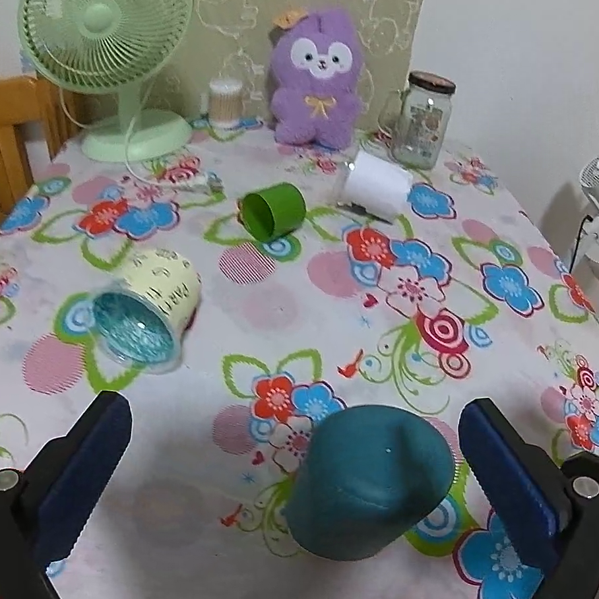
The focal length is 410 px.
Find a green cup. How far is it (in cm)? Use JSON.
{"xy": [272, 211], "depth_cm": 38.0}
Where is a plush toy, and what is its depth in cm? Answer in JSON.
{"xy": [315, 62], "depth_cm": 52.7}
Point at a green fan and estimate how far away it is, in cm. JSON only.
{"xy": [107, 6], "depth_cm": 33.4}
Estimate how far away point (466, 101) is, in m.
0.65
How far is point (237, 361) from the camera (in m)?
0.30
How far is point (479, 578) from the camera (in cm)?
18.6
